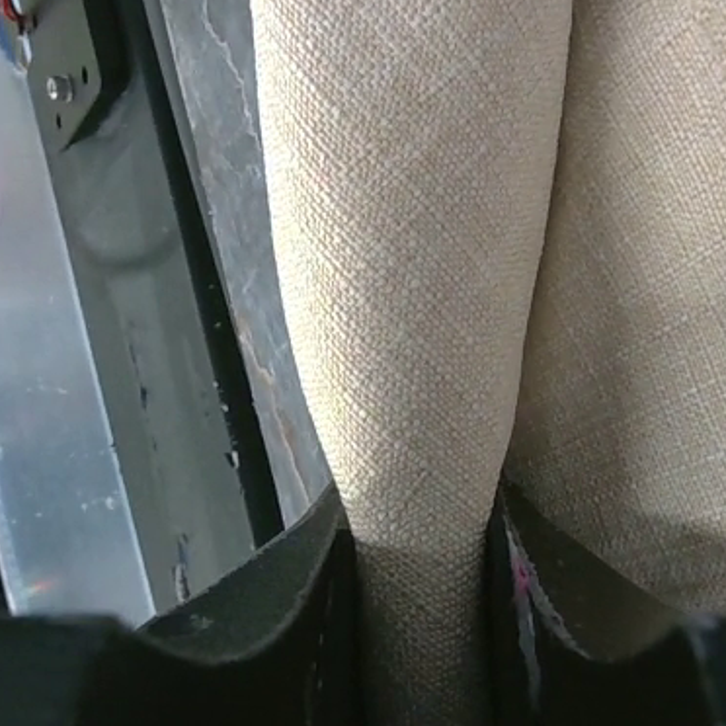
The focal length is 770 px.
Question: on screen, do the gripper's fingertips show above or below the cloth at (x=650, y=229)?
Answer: below

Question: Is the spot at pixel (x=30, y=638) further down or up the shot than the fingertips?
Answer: down

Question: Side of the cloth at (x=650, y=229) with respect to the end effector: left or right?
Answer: right

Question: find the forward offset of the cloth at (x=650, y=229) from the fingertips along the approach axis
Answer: 0.011 metres

